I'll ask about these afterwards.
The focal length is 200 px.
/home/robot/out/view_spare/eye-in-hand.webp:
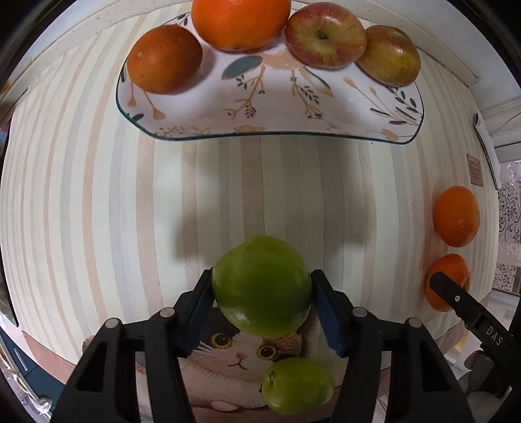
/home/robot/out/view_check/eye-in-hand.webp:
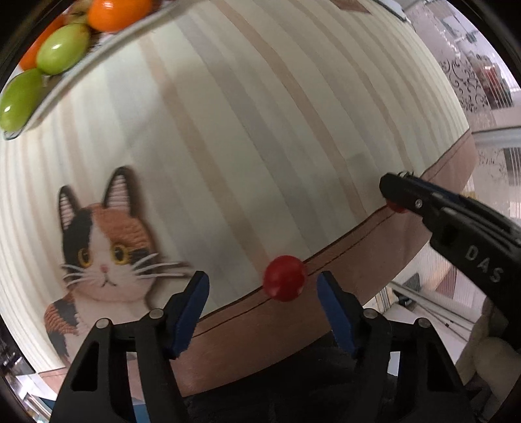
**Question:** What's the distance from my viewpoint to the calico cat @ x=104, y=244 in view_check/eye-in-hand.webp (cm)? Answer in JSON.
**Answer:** {"answer_cm": 11.8}

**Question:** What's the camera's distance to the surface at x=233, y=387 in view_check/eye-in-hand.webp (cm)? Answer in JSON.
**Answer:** {"answer_cm": 14.4}

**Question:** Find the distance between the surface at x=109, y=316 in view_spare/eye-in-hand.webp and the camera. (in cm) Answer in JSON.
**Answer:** {"answer_cm": 12.7}

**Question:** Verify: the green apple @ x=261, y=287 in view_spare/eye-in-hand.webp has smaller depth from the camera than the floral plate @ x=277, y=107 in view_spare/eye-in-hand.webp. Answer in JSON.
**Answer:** {"answer": true}

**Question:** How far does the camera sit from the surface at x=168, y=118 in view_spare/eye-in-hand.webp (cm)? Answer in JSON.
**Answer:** {"answer_cm": 11.6}

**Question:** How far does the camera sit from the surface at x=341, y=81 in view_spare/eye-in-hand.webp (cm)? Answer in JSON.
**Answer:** {"answer_cm": 13.7}

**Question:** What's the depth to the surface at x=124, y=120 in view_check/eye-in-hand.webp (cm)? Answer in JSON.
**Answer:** {"answer_cm": 11.2}

